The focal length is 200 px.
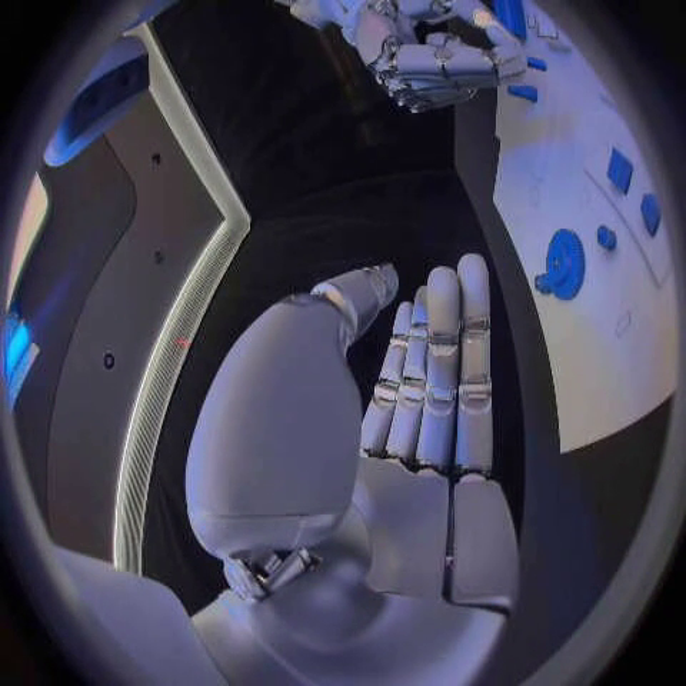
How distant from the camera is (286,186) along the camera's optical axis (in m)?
1.196

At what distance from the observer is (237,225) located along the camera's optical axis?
4.957 ft

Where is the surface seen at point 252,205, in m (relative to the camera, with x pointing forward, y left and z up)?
(1.441, 0.816, 0.969)

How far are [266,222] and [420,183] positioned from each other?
3.935 feet

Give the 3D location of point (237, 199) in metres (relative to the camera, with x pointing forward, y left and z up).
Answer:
(1.445, 0.981, 1.051)

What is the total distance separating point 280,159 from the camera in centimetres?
102.2

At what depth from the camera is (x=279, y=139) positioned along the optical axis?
90.1cm

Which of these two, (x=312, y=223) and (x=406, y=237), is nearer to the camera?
(x=406, y=237)

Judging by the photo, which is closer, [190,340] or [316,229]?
[316,229]

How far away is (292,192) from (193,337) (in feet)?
4.352

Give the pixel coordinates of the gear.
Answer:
(565, 263)

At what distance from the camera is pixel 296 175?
109.6cm

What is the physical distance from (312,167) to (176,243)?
4.143 ft

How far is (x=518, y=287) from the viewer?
0.254m

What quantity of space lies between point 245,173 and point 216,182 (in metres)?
0.375

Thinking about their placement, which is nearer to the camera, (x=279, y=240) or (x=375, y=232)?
(x=375, y=232)

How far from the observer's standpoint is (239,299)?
121.1cm

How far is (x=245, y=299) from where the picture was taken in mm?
1169
